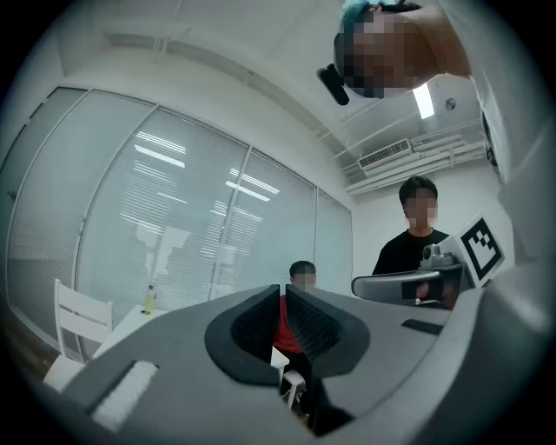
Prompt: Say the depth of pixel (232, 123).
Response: 1.23 m

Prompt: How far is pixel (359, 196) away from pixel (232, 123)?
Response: 2.69 m

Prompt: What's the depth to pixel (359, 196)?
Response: 2.57 m

